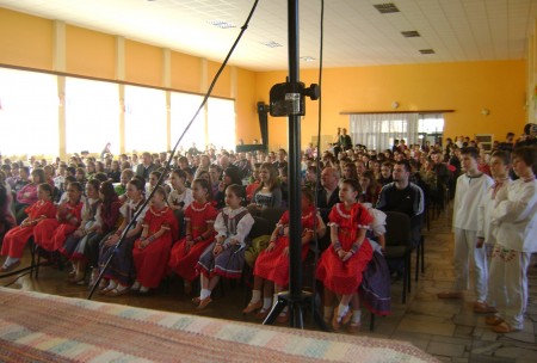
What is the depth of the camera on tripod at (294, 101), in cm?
157.1
